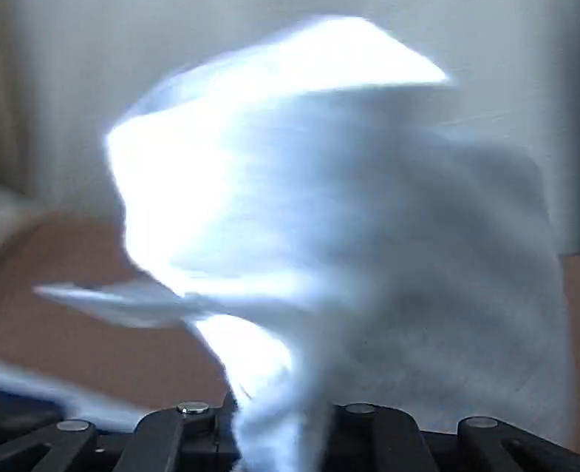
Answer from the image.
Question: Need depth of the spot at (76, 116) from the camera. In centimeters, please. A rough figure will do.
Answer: Roughly 84 centimetres

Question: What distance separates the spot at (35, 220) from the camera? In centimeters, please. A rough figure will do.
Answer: Roughly 66 centimetres

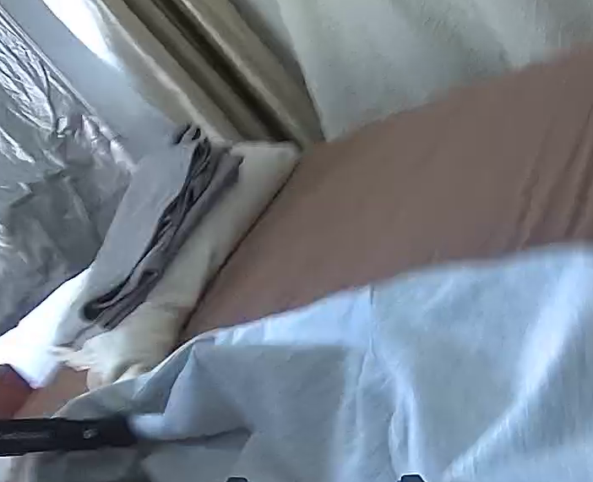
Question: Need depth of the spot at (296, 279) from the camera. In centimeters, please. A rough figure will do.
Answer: Roughly 53 centimetres

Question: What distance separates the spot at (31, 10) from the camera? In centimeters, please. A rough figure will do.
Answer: Roughly 120 centimetres

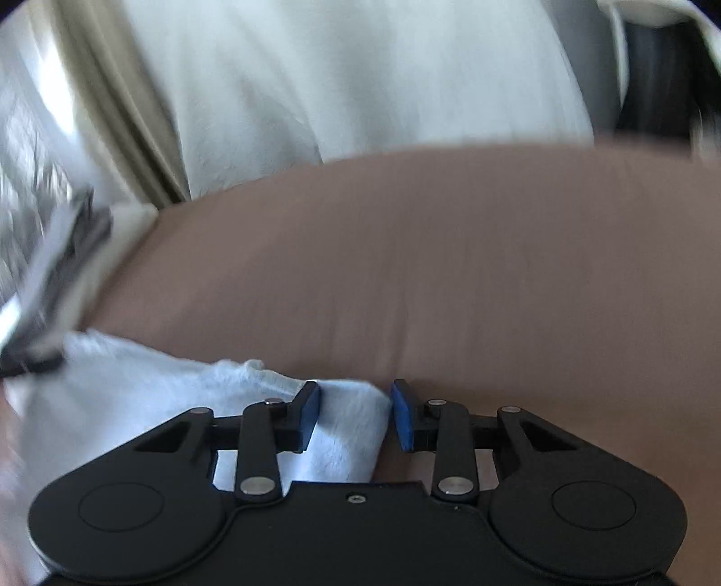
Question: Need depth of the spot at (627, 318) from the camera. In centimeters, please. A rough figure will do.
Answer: Roughly 16 centimetres

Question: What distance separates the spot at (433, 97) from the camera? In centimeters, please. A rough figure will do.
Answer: Roughly 43 centimetres

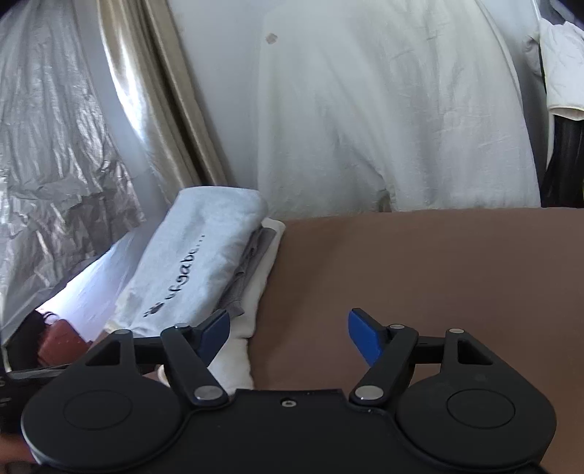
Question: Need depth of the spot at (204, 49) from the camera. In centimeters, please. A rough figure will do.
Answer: Roughly 84 centimetres

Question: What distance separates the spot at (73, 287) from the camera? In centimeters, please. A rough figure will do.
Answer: Roughly 63 centimetres

